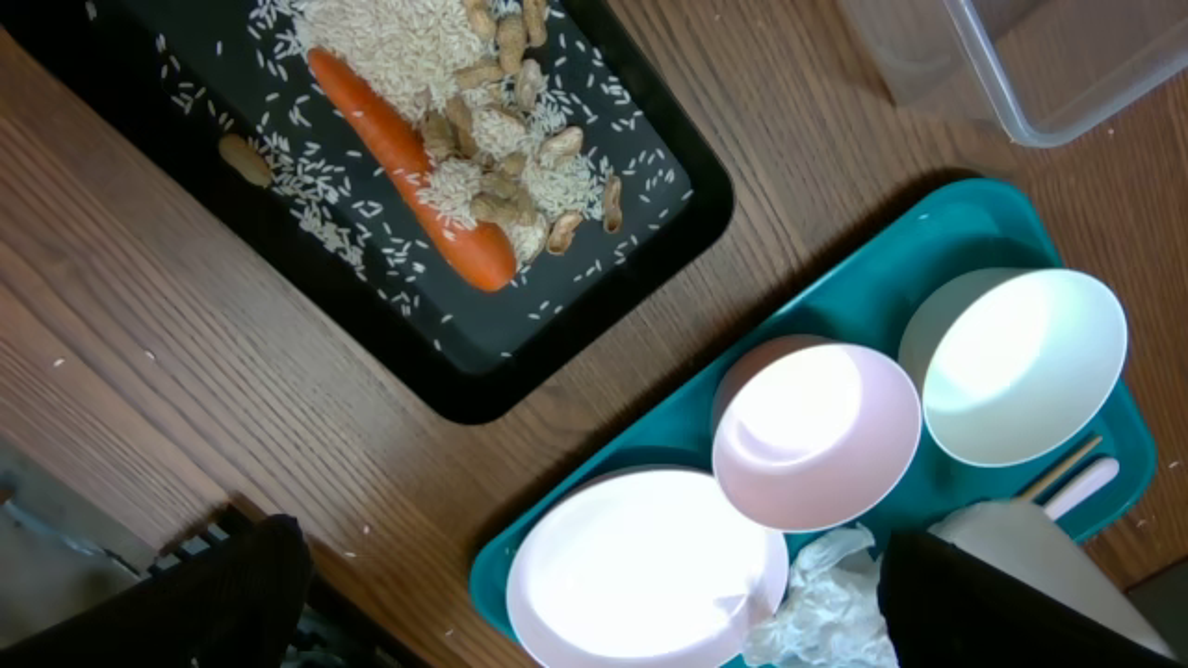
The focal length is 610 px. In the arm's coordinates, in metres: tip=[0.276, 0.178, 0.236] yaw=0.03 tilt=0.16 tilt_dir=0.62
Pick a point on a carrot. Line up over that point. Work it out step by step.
Carrot: pixel (479, 256)
Where the gripper would land: (534, 239)
Gap right in the image ≈ -0.027 m
Gap up in the image ≈ -0.004 m
Image right, in the arm's axes = (cos(yaw), sin(yaw)) = (cos(0.03), sin(0.03)) = (1.000, 0.030)
Image up, in the arm's axes = (-sin(yaw), cos(yaw)) = (-0.030, 1.000)
Move = gap right × image right + gap up × image up = -0.027 × (1.000, 0.030) + (-0.004) × (-0.030, 1.000) = (-0.027, -0.005) m
New position = tip + move = (0.276, 0.178) + (-0.027, -0.005) = (0.249, 0.173) m
Distance to move = √((-0.027)² + (-0.005)²) = 0.027 m
Already lined up (within 0.02 m)? 0.027 ≥ 0.02, so no
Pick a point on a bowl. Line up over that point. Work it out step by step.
Bowl: pixel (1012, 346)
Where the gripper would land: (534, 239)
Gap right in the image ≈ 0.292 m
Gap up in the image ≈ -0.070 m
Image right, in the arm's axes = (cos(yaw), sin(yaw)) = (cos(0.03), sin(0.03)) = (1.000, 0.030)
Image up, in the arm's axes = (-sin(yaw), cos(yaw)) = (-0.030, 1.000)
Move = gap right × image right + gap up × image up = 0.292 × (1.000, 0.030) + (-0.070) × (-0.030, 1.000) = (0.294, -0.061) m
New position = tip + move = (0.276, 0.178) + (0.294, -0.061) = (0.570, 0.117) m
Distance to move = √(0.294² + (-0.061)²) = 0.300 m
Already lined up (within 0.02 m)? 0.300 ≥ 0.02, so no
